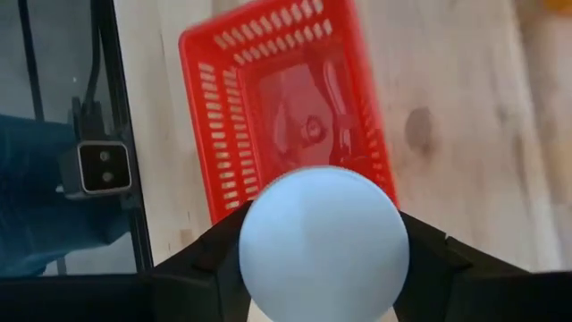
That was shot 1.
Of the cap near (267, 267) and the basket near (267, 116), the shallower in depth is the cap.
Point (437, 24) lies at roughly 19.0 cm from the camera.
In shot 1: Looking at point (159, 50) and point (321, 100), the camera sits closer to point (321, 100).
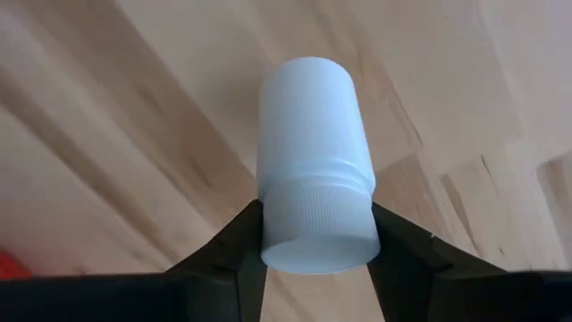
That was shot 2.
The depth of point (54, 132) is 15.4 cm.
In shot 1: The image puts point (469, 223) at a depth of 18.6 cm.
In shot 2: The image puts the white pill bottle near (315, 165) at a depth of 8.4 cm.
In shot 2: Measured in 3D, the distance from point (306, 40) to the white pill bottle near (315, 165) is 7.4 cm.
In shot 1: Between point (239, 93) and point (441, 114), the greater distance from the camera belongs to point (239, 93).
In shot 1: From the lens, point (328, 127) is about 21.2 cm away.
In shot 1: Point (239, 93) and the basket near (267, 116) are 2.8 cm apart.
